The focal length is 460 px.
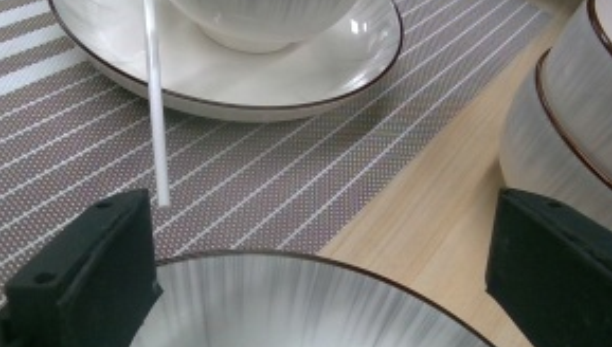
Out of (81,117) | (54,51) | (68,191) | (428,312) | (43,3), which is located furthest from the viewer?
(43,3)

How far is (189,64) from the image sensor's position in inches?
9.02

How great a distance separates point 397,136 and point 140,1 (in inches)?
6.38

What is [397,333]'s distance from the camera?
141mm

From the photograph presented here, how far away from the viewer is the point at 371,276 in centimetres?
14.0

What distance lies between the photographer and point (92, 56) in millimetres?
184

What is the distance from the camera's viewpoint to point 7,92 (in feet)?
0.66

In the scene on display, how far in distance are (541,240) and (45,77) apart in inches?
8.62

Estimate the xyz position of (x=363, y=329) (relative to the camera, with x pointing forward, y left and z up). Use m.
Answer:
(0.142, -0.018, -0.048)

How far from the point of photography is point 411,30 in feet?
1.04

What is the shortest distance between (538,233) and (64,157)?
0.583 ft

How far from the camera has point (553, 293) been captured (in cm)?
7.8

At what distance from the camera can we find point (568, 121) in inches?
6.59

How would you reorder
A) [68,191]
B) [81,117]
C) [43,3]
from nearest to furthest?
[68,191] → [81,117] → [43,3]

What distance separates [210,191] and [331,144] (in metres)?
0.07

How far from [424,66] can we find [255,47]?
4.50 inches

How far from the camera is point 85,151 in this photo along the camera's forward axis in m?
0.19

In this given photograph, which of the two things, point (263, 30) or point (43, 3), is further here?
point (43, 3)

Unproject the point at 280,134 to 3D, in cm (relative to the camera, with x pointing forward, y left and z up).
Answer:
(22.6, 1.3, 1.9)

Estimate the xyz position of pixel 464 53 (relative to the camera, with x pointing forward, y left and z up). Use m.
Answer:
(0.313, -0.105, 0.079)

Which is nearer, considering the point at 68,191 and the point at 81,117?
the point at 68,191

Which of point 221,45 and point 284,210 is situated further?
point 221,45

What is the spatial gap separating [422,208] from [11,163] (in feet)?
0.59
